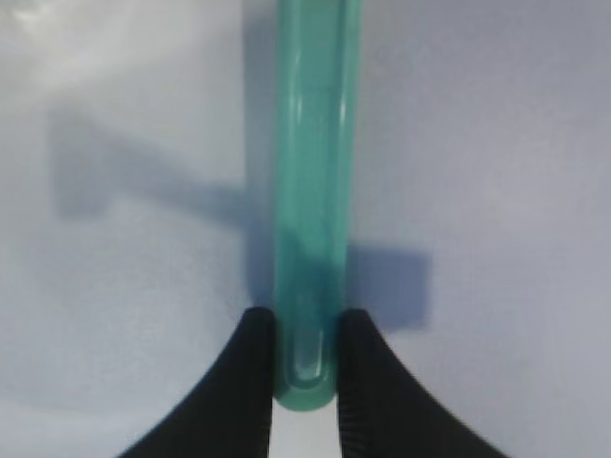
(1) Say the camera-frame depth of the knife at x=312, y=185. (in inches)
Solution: 4.5 inches
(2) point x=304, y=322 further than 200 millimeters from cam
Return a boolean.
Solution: False
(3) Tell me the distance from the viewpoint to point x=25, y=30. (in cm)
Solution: 10.3 centimeters
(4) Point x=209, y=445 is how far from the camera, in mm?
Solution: 70 millimeters
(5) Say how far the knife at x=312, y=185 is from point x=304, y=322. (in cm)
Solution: 3.2 centimeters
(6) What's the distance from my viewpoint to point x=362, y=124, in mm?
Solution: 112 millimeters
